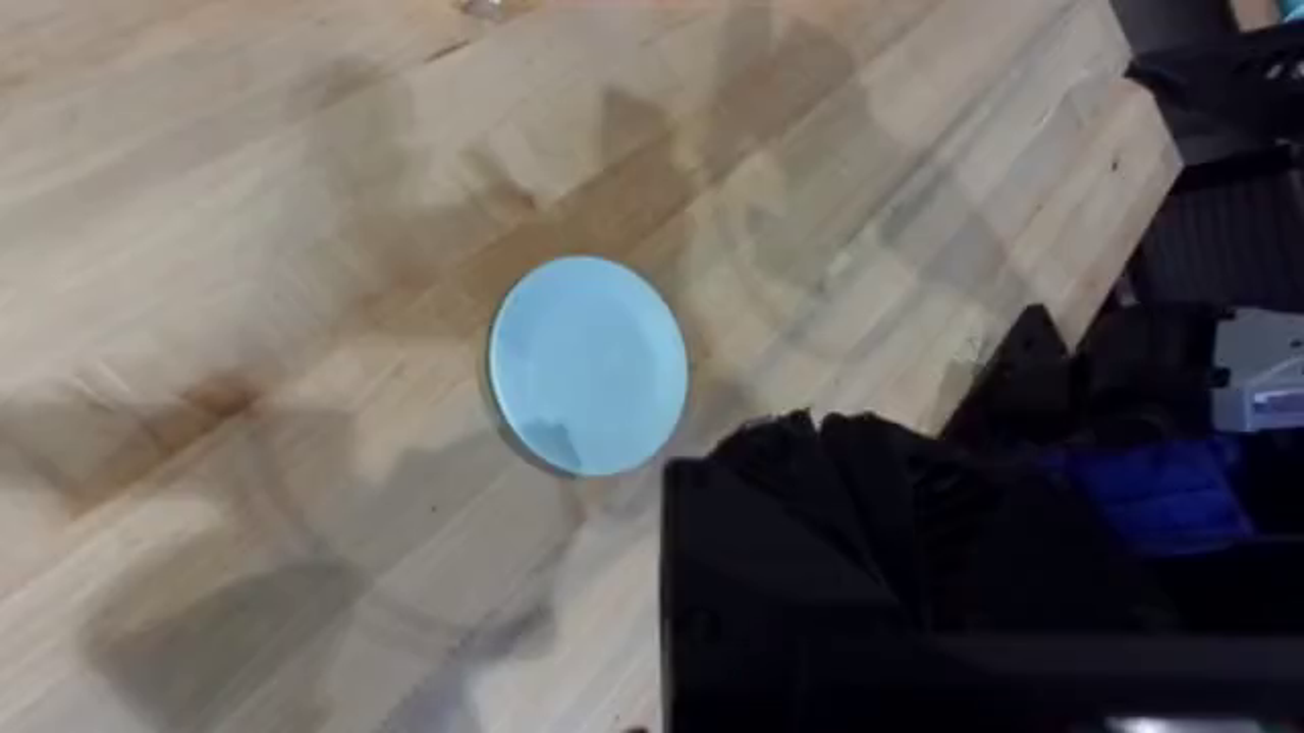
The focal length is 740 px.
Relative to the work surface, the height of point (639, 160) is 0 millimeters.
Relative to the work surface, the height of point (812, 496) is 244 millimeters.
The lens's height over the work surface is 339 millimeters.
